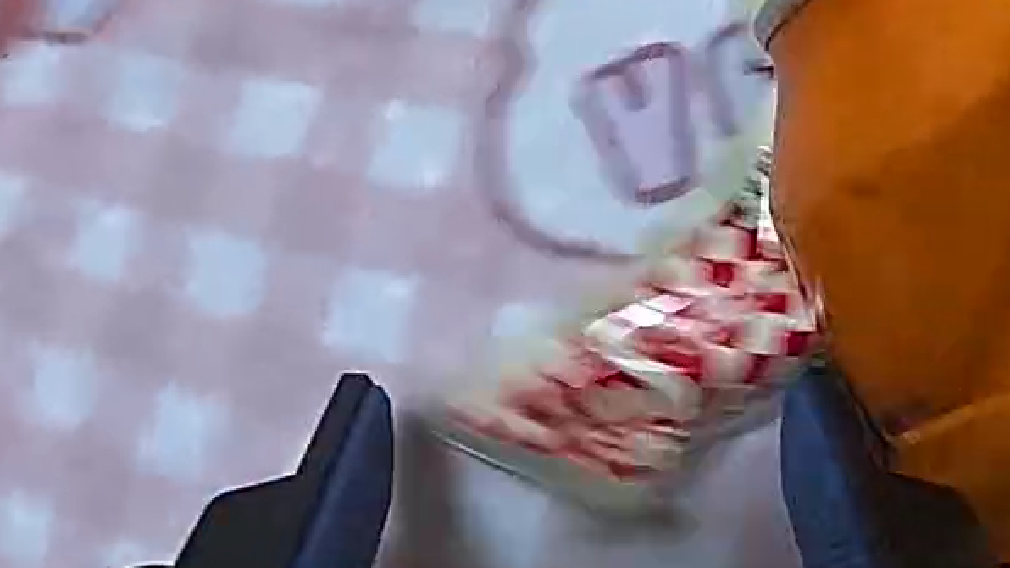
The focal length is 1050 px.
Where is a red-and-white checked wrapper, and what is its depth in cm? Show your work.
Location: (604, 416)
Endpoints: (610, 303), (717, 441)
Size in the image = sqrt((717 - 610)^2 + (441 - 303)^2) = 175 px
Physical size ≈ 2.2 cm
Depth = focal length * physical size / size in the image = 1050 * 2.2 / 175 = 13.2 cm
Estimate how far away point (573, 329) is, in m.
0.129
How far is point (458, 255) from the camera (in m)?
0.139
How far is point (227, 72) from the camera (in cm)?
15.3
